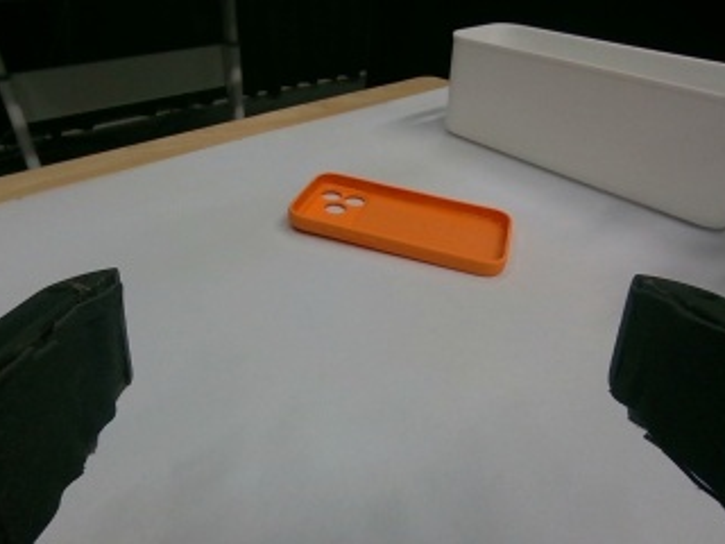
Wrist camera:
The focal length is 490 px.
Tell me how far it is between the spot at pixel (248, 112) and the spot at pixel (23, 184).
A) 3008 mm B) 2063 mm

B) 2063 mm

At what distance from the camera does the spot at pixel (558, 264) appear?
A) 198 mm B) 341 mm

B) 341 mm

Okay, the spot at pixel (306, 427) versus the spot at pixel (50, 302): which one's closer to the camera?
A) the spot at pixel (306, 427) B) the spot at pixel (50, 302)

B) the spot at pixel (50, 302)

